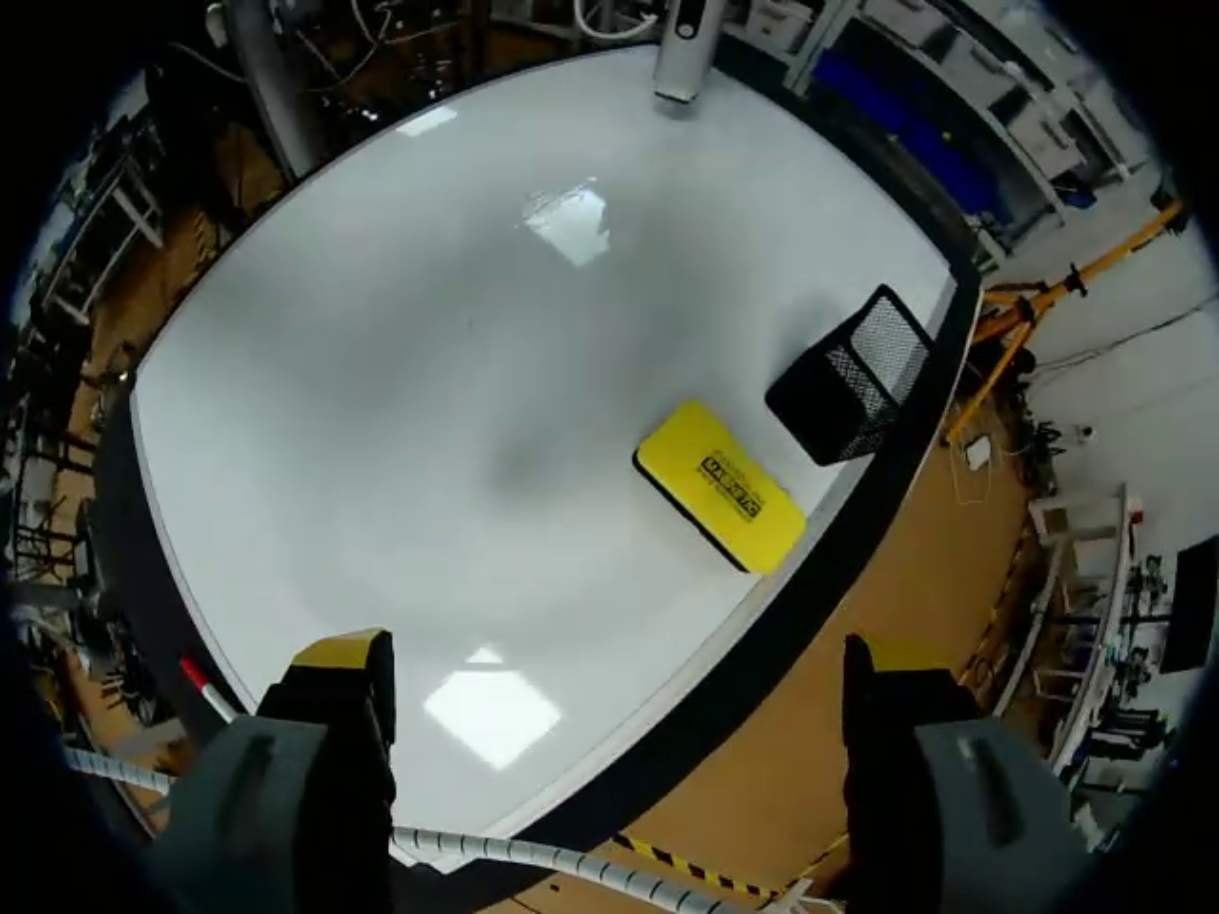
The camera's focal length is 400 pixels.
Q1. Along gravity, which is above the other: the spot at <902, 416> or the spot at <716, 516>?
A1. spot at <716, 516>

